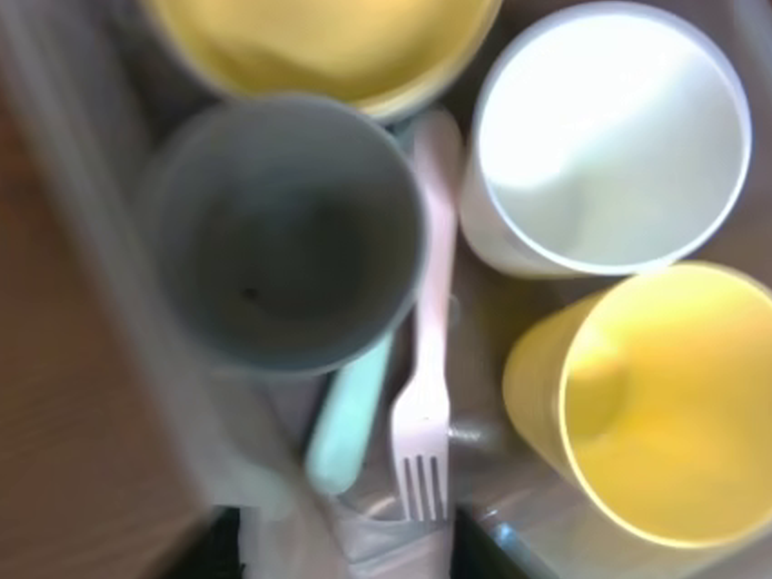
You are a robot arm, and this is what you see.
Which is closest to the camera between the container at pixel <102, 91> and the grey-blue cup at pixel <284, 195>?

The grey-blue cup.

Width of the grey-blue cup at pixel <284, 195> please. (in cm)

7.1 centimetres.

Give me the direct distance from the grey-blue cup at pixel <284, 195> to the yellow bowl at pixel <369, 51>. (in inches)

2.4 inches.

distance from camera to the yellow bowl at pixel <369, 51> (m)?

0.205 metres.

